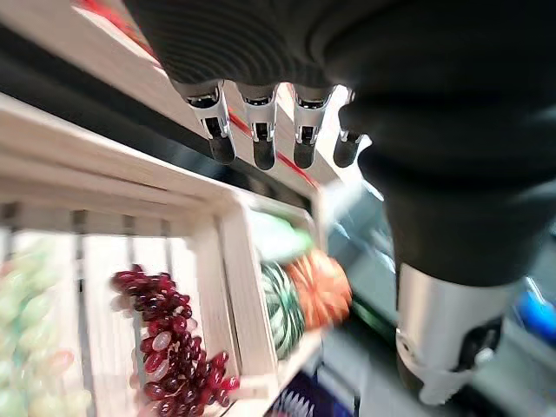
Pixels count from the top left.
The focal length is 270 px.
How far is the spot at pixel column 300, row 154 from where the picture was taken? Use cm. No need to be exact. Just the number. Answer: 18
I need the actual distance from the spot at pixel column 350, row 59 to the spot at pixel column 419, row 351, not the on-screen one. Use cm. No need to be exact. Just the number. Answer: 8
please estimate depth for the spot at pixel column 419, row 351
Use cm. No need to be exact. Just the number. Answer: 8
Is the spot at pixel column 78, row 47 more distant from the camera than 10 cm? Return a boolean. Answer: true
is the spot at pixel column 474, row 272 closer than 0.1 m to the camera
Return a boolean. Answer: true
